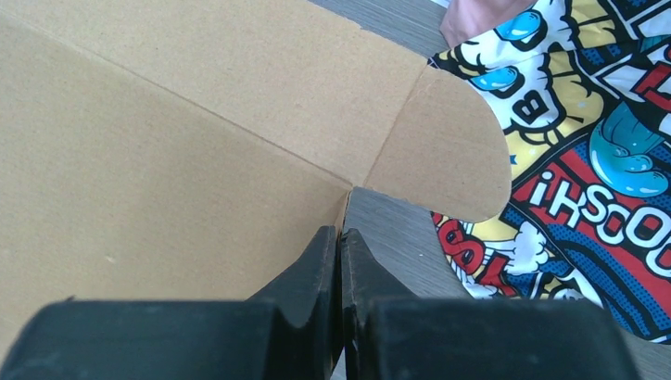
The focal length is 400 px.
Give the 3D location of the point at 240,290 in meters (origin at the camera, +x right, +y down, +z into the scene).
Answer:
(-0.041, 0.044, 0.174)

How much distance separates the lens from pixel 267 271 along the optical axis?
0.170 meters

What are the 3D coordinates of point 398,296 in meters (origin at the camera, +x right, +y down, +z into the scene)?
(0.013, 0.022, 0.082)

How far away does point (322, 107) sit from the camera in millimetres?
157

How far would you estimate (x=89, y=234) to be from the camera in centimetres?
18.4

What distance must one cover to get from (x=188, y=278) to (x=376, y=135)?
0.104 meters

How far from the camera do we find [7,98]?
17.1 cm

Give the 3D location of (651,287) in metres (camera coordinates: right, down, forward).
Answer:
(0.268, 0.083, 0.331)

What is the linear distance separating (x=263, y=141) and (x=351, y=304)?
97 millimetres

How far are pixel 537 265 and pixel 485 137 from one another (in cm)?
22.1

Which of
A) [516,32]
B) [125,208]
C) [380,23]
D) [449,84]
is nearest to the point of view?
[449,84]

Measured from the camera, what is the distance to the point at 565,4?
0.289 m

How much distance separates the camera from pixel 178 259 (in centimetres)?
17.8

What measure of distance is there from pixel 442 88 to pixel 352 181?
49 mm

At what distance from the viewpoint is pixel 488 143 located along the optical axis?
5.80 inches

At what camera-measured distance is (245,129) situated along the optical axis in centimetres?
16.1

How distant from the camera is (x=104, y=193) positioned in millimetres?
177

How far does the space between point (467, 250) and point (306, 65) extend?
9.90 inches

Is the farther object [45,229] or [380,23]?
[380,23]

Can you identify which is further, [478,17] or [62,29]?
[478,17]

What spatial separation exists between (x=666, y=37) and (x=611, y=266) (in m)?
0.187

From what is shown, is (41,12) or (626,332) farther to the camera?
(626,332)

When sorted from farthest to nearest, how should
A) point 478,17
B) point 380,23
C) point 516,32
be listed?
point 380,23 → point 478,17 → point 516,32
